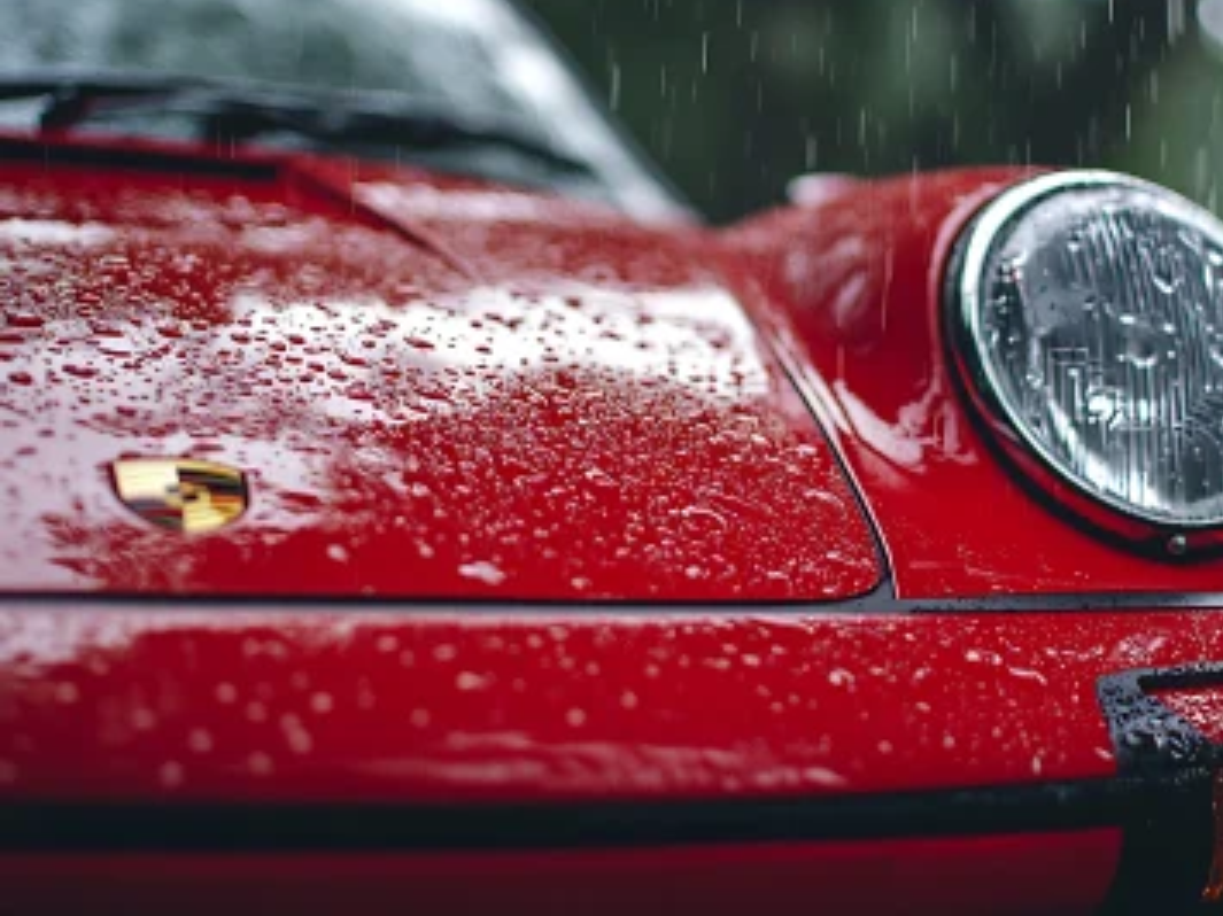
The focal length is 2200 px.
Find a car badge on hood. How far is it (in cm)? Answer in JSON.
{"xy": [180, 494], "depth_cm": 89.7}
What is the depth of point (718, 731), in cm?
87.8
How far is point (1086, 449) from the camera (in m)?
1.06
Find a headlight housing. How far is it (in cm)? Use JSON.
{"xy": [1135, 349], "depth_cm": 108.2}
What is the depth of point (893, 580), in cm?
98.0
